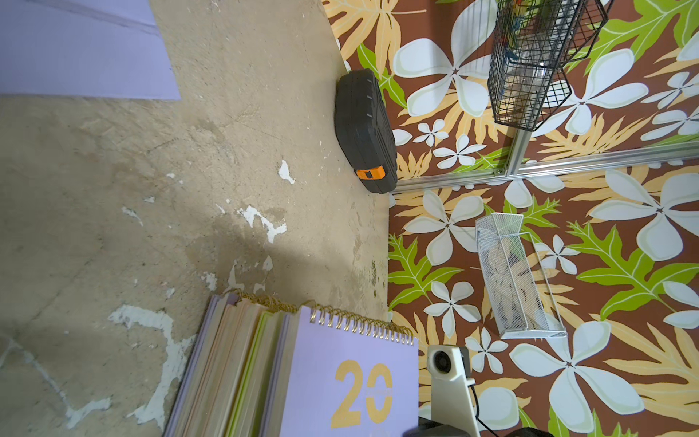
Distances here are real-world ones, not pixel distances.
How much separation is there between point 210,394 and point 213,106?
0.186 m

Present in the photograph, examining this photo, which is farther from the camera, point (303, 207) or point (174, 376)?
point (303, 207)

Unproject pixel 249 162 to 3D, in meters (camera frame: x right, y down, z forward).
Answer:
(-0.090, -0.048, 0.222)

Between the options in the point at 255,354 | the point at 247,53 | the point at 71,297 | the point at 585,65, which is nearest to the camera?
the point at 71,297

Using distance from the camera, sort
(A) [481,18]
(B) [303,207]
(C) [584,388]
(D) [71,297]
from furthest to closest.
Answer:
(C) [584,388] > (A) [481,18] > (B) [303,207] > (D) [71,297]

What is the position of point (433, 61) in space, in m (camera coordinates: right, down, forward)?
(0.180, -0.312, 0.520)

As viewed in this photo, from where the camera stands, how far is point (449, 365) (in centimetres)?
28.8

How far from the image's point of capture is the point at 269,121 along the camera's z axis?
253 mm

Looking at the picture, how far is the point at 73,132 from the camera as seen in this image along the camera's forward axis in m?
0.115

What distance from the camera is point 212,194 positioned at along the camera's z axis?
18.3cm

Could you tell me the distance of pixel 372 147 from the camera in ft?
1.383

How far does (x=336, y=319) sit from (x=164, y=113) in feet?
0.539

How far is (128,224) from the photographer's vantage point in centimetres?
13.2

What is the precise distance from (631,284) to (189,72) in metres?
0.897

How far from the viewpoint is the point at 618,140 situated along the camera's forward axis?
63.6 centimetres

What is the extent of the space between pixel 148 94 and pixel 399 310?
0.734 metres

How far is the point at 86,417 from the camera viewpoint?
4.41 inches

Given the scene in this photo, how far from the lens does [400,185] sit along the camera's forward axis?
0.899 meters

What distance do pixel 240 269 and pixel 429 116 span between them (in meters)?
0.608

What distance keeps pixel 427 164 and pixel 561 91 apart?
35.8 cm

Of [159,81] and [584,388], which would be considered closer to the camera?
[159,81]

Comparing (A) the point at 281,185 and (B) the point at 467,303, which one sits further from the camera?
(B) the point at 467,303

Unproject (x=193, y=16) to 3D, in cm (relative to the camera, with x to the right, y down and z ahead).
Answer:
(-11.4, -13.8, 17.9)
